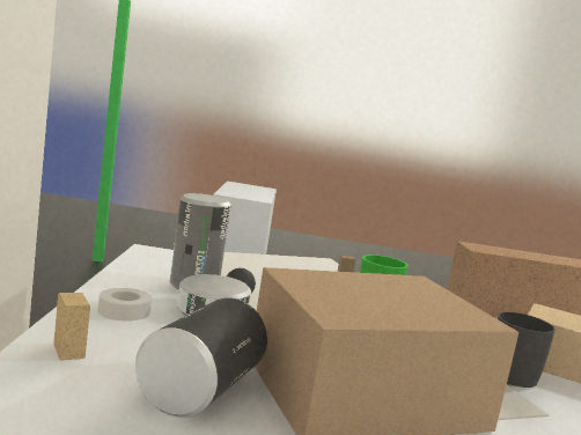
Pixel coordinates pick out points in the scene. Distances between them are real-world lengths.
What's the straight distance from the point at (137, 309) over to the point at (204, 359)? 23 cm.
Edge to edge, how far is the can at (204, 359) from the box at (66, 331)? 8 cm.
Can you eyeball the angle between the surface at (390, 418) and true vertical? 0°.
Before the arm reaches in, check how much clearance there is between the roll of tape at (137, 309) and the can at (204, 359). 12 cm.
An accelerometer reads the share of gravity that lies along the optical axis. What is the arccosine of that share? 80°.
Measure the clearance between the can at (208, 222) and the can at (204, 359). 20 cm.
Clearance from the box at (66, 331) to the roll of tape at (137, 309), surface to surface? 7 cm.
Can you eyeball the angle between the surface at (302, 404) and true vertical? 0°.
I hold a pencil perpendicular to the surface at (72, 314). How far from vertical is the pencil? 90°.
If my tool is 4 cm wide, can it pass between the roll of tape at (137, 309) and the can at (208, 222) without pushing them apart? Yes.
